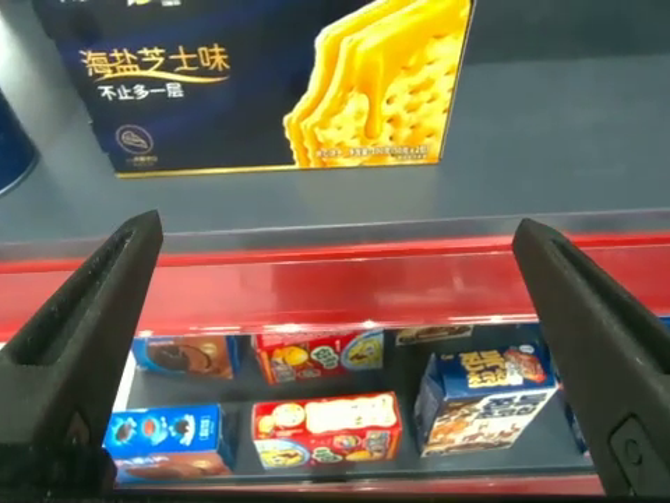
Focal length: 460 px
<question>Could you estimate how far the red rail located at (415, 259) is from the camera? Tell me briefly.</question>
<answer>It's 194 mm away.</answer>
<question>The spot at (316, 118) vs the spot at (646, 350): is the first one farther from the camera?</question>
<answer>yes</answer>
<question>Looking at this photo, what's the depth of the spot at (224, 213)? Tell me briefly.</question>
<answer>Around 200 mm.</answer>
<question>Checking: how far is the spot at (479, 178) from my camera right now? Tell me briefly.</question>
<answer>About 221 mm from the camera.</answer>
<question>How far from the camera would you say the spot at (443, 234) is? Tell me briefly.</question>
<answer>Around 194 mm.</answer>
